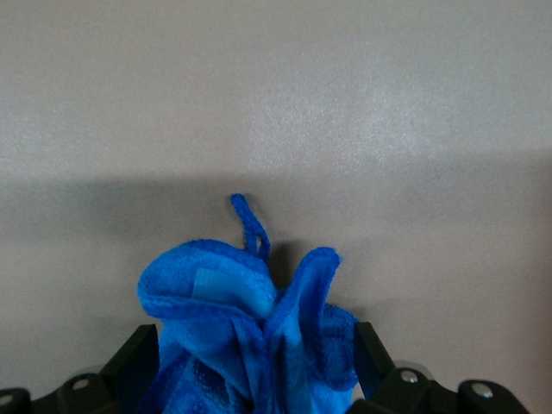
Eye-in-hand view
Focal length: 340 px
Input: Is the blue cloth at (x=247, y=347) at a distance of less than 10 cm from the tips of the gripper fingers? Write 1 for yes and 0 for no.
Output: 1
